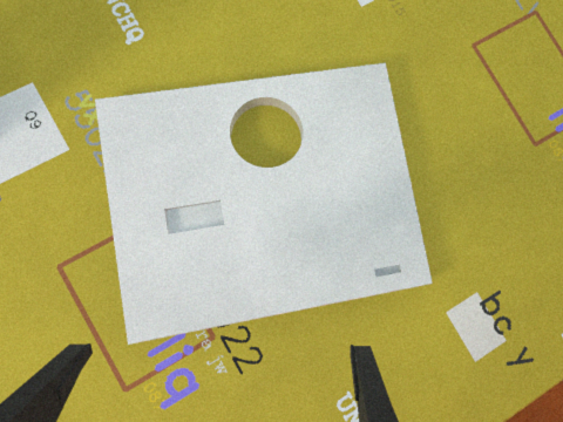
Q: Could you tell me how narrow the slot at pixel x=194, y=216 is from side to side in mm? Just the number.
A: 13
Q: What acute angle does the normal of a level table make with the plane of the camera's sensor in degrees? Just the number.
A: 82
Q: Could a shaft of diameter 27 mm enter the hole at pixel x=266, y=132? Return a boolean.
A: true
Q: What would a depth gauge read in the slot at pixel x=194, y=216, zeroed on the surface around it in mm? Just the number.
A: 5
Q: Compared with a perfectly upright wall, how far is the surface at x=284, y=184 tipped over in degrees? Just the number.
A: 90
